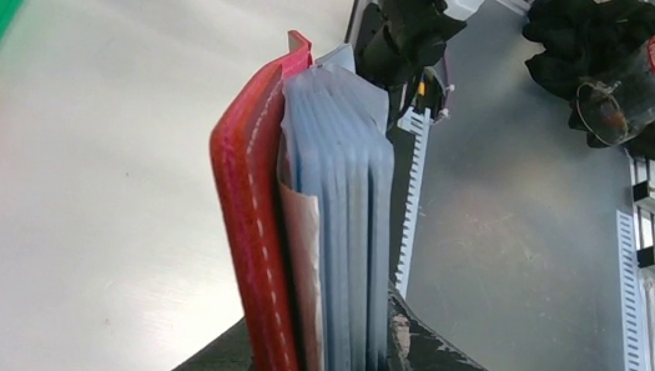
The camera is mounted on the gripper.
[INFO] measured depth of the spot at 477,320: 597 mm
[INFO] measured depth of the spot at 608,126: 790 mm
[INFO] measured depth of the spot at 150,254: 476 mm
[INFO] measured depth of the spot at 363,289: 74 mm
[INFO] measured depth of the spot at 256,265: 66 mm
